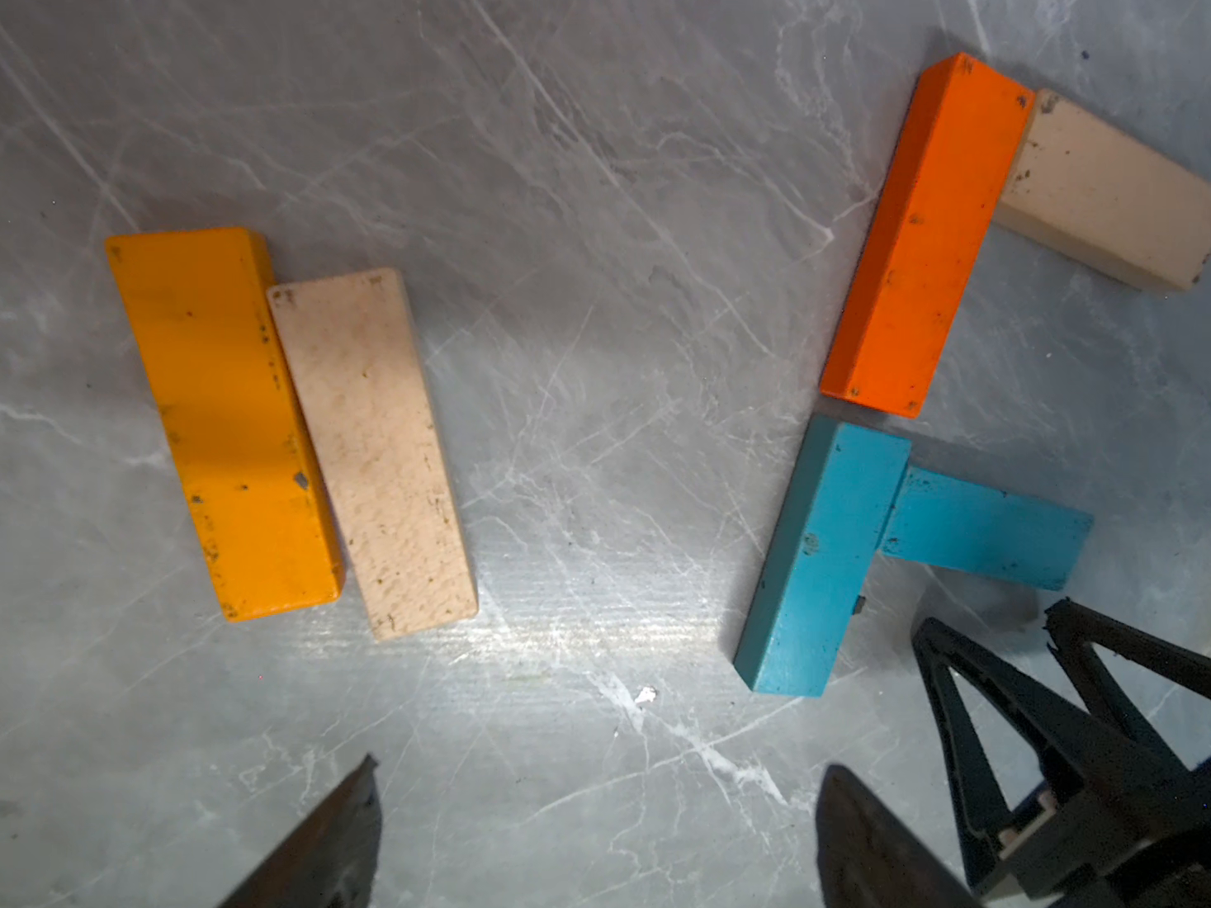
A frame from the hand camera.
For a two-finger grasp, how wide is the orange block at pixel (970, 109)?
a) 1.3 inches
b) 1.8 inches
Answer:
a
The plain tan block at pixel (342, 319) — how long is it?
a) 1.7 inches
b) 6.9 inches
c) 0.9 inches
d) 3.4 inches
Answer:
d
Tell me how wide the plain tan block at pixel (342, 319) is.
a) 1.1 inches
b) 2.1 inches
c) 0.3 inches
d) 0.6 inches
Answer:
a
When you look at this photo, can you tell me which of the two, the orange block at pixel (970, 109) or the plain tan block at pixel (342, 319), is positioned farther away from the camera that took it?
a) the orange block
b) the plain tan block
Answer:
a
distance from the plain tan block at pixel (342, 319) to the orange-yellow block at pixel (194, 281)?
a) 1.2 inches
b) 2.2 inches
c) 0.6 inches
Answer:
a
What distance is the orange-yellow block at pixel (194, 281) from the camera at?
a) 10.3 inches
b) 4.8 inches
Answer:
b
